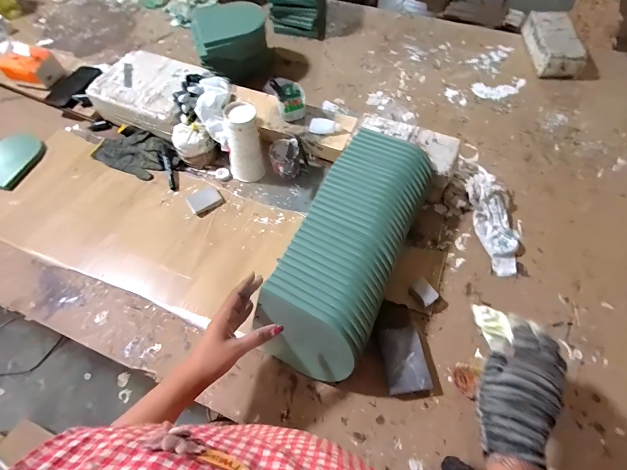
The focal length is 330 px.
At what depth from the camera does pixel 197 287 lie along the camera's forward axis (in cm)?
63.8

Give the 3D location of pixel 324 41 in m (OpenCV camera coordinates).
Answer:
(0.036, -0.607, 1.022)

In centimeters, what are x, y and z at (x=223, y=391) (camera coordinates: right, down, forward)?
(-14.9, 25.8, 53.9)

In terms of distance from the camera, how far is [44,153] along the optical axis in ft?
2.777

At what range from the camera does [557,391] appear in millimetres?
358

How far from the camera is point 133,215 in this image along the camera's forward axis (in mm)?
747

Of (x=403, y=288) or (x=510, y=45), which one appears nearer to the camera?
(x=403, y=288)

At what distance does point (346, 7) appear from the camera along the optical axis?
3.550 feet

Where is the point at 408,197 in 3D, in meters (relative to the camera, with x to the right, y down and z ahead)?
(0.172, -0.068, 0.592)

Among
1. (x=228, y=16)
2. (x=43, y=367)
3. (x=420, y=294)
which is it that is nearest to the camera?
(x=420, y=294)

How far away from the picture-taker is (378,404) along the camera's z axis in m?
0.526

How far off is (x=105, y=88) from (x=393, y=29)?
34.04 inches

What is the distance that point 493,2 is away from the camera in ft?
6.301

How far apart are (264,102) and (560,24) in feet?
2.802

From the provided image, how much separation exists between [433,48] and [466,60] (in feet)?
0.350

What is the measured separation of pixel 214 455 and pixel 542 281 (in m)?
0.662

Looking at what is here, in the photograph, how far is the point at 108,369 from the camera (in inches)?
59.63

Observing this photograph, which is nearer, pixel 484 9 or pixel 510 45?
pixel 510 45

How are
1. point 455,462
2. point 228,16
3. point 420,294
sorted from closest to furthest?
point 455,462
point 420,294
point 228,16

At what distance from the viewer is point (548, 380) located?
35.8 cm

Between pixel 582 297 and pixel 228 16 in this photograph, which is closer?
pixel 582 297

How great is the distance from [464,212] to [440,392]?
1.241 feet

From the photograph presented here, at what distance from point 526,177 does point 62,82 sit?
1269mm
